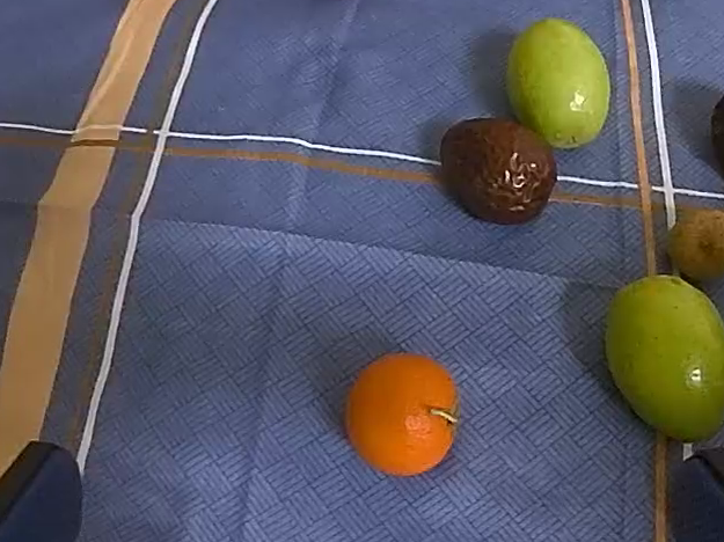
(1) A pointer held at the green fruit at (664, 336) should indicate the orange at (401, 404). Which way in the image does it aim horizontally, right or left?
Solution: Left
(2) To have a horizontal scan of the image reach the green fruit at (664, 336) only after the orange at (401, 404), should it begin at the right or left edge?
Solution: Left
